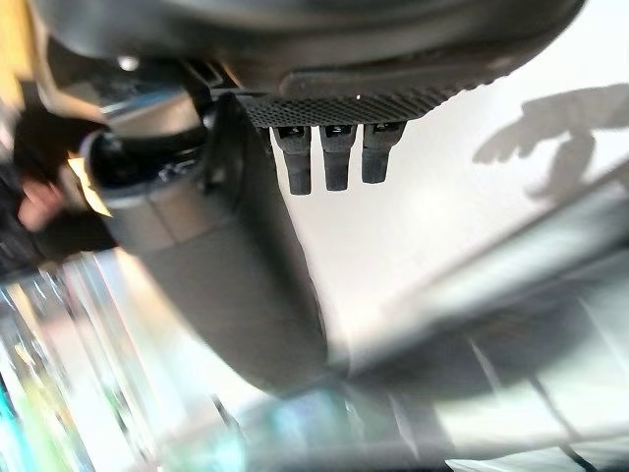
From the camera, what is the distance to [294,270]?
0.262 ft

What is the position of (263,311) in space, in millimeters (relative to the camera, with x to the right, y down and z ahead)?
(-13, 17, 80)

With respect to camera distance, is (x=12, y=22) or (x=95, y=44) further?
(x=12, y=22)

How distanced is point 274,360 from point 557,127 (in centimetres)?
23.9

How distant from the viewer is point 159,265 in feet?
0.202

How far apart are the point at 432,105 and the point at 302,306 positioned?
0.064 m

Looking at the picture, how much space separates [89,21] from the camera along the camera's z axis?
40mm

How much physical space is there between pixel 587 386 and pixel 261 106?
0.751ft

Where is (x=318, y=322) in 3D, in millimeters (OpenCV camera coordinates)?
(2, 27, 106)

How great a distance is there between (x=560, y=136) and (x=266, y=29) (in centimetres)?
24.1

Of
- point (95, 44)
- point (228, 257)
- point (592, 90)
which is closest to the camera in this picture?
point (95, 44)

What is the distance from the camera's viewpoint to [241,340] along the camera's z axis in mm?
86

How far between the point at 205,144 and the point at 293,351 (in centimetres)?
7.2

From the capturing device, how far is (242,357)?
93 mm

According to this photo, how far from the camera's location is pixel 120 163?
0.174ft

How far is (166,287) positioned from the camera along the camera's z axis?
6.7 cm

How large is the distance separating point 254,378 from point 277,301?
0.046m

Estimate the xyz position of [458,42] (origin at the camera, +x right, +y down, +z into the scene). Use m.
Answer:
(0.023, -0.032, 0.048)

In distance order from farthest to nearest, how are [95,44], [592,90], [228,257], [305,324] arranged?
[592,90], [305,324], [228,257], [95,44]

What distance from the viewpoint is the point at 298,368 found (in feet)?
0.353

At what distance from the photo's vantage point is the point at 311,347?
104 millimetres

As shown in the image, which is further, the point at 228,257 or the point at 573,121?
the point at 573,121

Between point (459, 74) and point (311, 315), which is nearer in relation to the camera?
point (459, 74)
